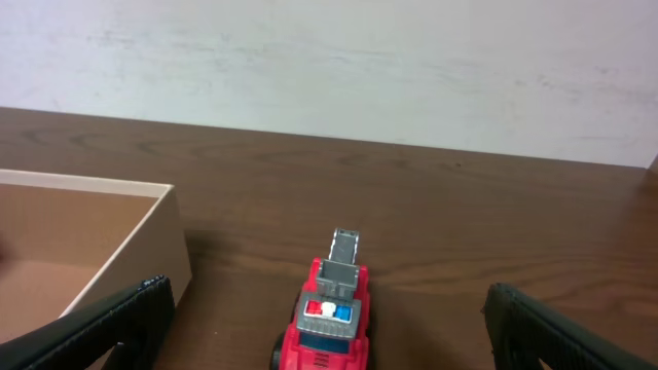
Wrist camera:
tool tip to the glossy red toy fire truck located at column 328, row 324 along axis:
8.0cm.
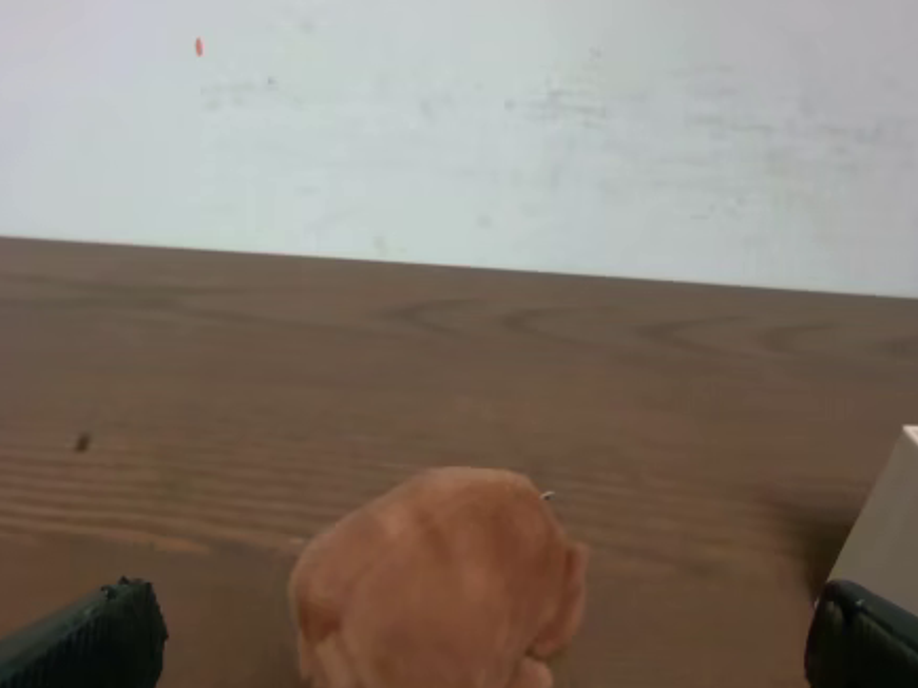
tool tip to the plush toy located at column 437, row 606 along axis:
8.8cm.
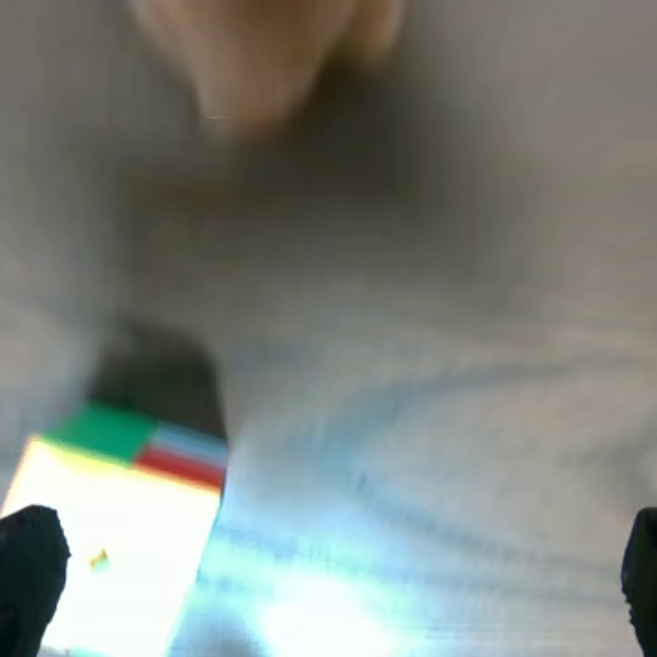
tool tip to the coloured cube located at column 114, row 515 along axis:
4.4cm.
